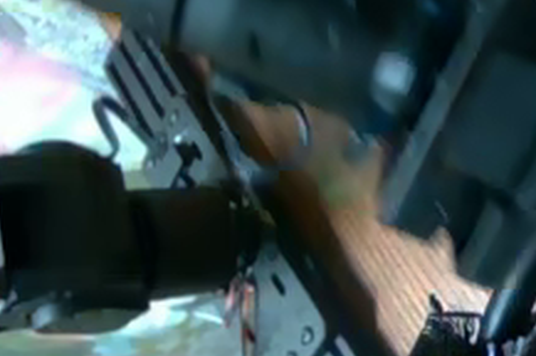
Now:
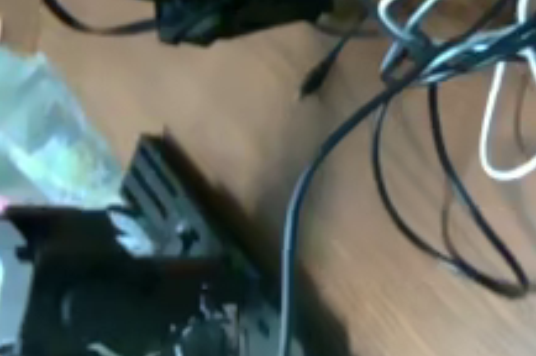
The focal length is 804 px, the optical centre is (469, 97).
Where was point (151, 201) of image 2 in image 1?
[144, 93]
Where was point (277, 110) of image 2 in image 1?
hidden
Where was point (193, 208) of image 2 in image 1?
[192, 115]
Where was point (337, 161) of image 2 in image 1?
hidden
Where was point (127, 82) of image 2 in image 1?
out of view
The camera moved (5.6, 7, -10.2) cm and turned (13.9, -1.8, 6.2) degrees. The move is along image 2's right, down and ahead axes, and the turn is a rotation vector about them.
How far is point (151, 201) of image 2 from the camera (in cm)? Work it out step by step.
Same point in image 1: (144, 93)
Lens distortion: small
With the camera's turn undone = (144, 93) rotated by (-13.9, 1.8, -6.2) degrees = (175, 325)
Disparity in y = 325 − 201 = 124 px
Pixels from centre = 325 − 97 = 228 px
Depth = (focal length × move down − pixels from centre × move ahead) / disparity = (804 × 7 − 228 × (-10.2)) / 124 = (5628 − (-2325.6)) / 124 = 7953.6 / 124 = 64.1 cm
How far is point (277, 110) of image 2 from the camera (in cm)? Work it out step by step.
Same point in image 1: hidden, so can't triangulate
Estimated depth ≈ 58.9 cm
